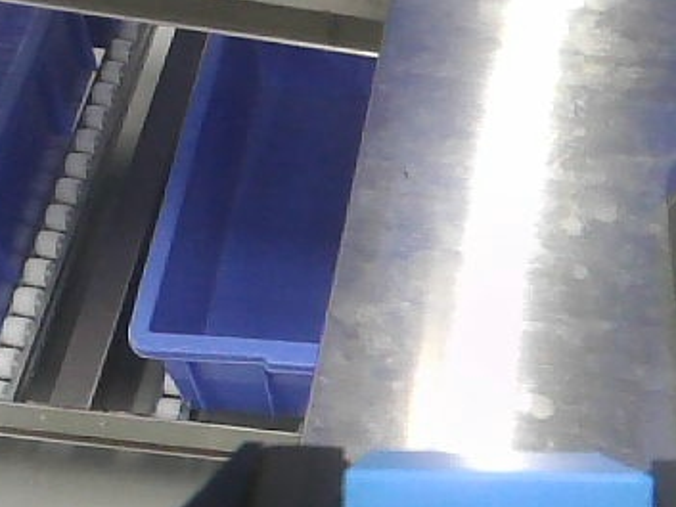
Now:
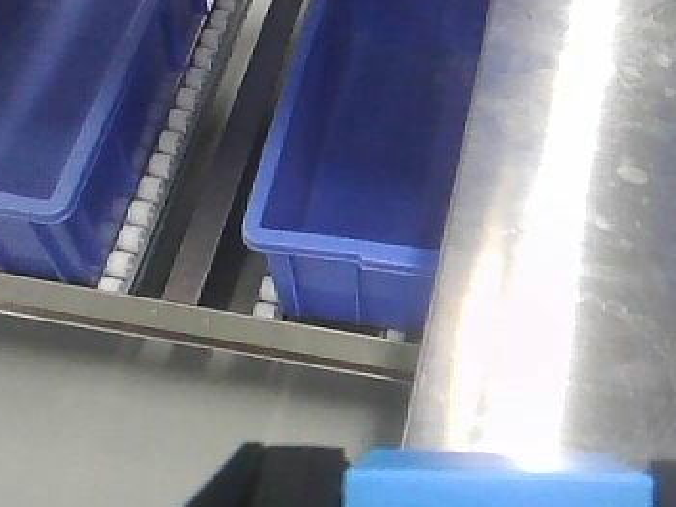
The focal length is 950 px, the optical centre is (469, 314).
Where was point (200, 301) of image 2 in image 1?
[92, 406]
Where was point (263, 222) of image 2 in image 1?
[153, 326]
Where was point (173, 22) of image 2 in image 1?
[50, 86]
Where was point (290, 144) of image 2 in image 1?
[184, 227]
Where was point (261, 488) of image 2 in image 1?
on the gripper
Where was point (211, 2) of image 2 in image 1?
[99, 54]
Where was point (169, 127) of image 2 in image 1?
[56, 199]
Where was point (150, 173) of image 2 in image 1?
[35, 254]
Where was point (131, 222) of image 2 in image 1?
[14, 314]
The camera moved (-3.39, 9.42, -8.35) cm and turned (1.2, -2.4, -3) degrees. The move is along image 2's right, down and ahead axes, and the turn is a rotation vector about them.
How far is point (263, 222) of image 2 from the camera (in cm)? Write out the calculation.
In image 1: (153, 326)
Lens distortion: small
With the camera's turn undone = (153, 326) rotated by (-1.2, 2.4, 3) degrees = (196, 330)
Disparity in y = 330 - 222 = 108 px
Pixels from centre = 330 - 314 = 16 px
Depth = (focal length · move down - pixels from centre · move ahead) / disparity = (950 · 9.42 - 16 · (-8.35)) / 108 = (8949 - (-133.6)) / 108 = 9082.6 / 108 = 84.1 cm
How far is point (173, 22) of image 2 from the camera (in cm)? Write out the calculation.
In image 1: (50, 86)
Lens distortion: small
With the camera's turn undone = (50, 86) rotated by (-1.2, 2.4, 3) degrees = (110, 91)
Disparity in y = 91 - 22 = 69 px
Pixels from centre = 91 - 314 = -223 px
Depth = (focal length · move down - pixels from centre · move ahead) / disparity = (950 · 9.42 - (-223) · (-8.35)) / 69 = (8949 - 1862.05) / 69 = 7086.95 / 69 = 102.7 cm
